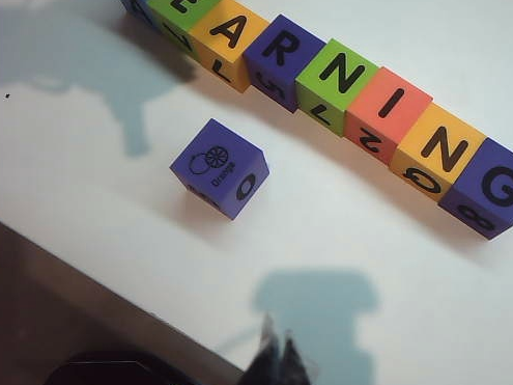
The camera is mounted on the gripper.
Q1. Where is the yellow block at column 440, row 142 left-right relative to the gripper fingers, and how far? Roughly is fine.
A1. right 10 cm

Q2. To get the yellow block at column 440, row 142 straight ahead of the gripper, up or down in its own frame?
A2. down

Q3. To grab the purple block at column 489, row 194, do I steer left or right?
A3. right

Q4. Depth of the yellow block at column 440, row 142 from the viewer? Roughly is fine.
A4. about 37 cm

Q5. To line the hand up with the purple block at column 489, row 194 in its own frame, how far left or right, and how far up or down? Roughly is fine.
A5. right 13 cm / down 12 cm

